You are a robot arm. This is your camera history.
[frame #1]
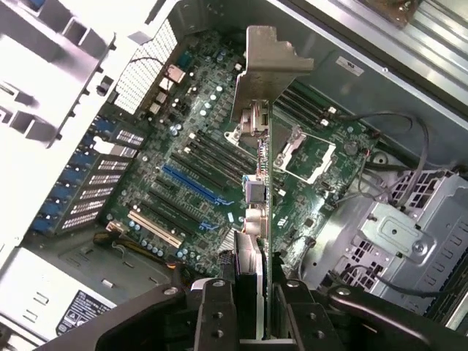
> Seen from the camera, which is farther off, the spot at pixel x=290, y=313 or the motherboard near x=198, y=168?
The motherboard near x=198, y=168
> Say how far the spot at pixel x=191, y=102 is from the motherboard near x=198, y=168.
Approx. 9.6 cm
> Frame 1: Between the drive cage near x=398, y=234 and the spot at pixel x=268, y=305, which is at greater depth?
The drive cage near x=398, y=234
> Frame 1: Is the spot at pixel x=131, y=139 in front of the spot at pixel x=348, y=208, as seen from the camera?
Yep
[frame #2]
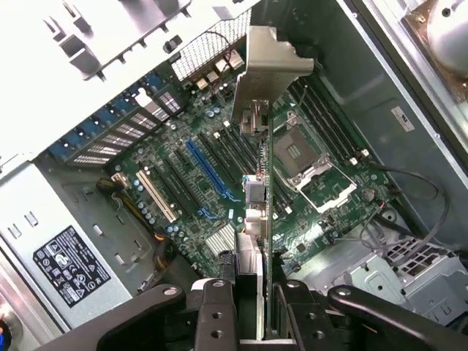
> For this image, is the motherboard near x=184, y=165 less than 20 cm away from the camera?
Nope
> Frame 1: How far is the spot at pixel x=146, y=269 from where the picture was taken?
Approx. 37.9 cm
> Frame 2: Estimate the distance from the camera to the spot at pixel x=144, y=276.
Approx. 32.2 cm
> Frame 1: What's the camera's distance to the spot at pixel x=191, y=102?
Approx. 41.5 cm
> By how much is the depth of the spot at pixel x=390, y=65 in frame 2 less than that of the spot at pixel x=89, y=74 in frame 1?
16.0 cm
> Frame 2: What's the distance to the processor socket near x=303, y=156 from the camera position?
Approx. 41.4 cm
